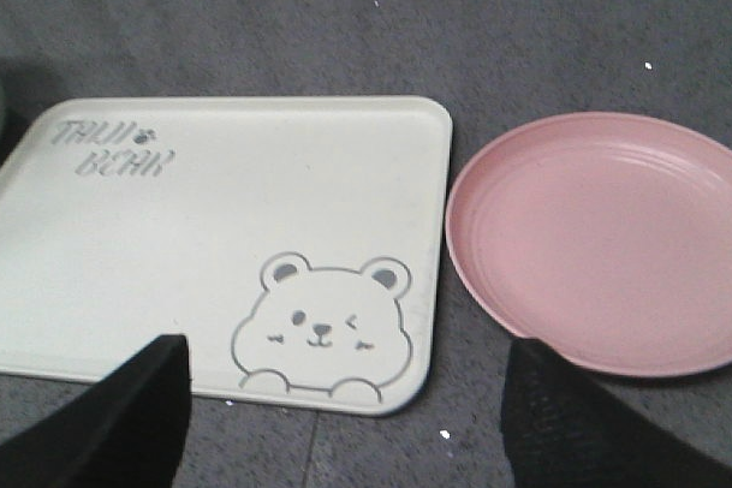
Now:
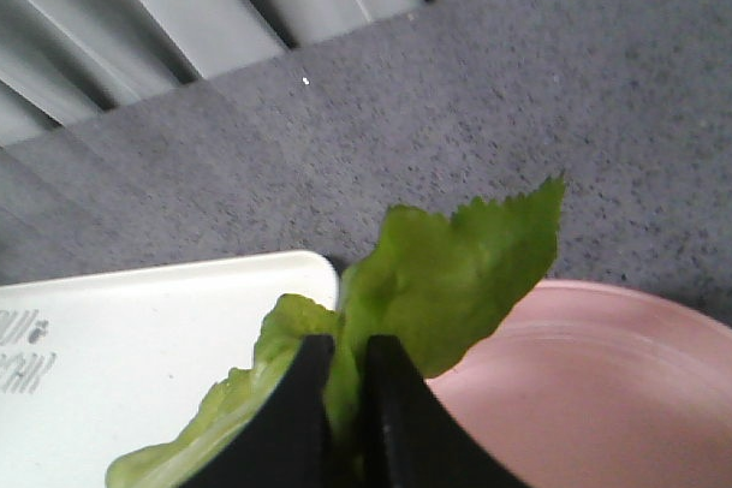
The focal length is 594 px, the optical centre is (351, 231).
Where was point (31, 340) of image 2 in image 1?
[138, 142]
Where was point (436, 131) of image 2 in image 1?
[497, 47]
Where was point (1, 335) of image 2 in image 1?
[95, 137]
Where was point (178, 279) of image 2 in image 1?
[295, 110]
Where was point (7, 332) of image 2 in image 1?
[103, 135]
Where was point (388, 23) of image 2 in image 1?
out of view
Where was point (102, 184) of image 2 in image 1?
[175, 43]
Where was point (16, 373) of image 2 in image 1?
[129, 163]
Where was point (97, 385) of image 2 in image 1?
[230, 171]
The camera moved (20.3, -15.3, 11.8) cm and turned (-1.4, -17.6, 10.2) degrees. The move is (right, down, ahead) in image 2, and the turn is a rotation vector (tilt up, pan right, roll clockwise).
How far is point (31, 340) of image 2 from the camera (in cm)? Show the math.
In image 1: (138, 142)
Lens distortion: small
With the camera's turn undone = (138, 142) rotated by (1.4, 17.6, -10.2) degrees = (315, 154)
Shift in x = 315 − 31 = 284 px
Pixels from centre = 315 − 351 = -36 px
Depth = (focal length × move right − pixels from centre × move ahead) ÷ shift = (594 × 20.3 − (-36) × 11.8) ÷ 284 = (12058.2 − (-424.8)) ÷ 284 = 12483 ÷ 284 = 44.0 cm
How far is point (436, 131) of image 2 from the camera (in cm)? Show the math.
In image 1: (497, 47)
Lens distortion: small
With the camera's turn undone = (497, 47) rotated by (1.4, 17.6, -10.2) degrees = (671, -38)
Shift in x = 671 − 436 = 235 px
Pixels from centre = 671 − 351 = 320 px
Depth = (focal length × move right − pixels from centre × move ahead) ÷ shift = (594 × 20.3 − 320 × 11.8) ÷ 235 = (12058.2 − 3776) ÷ 235 = 8282.2 ÷ 235 = 35.2 cm
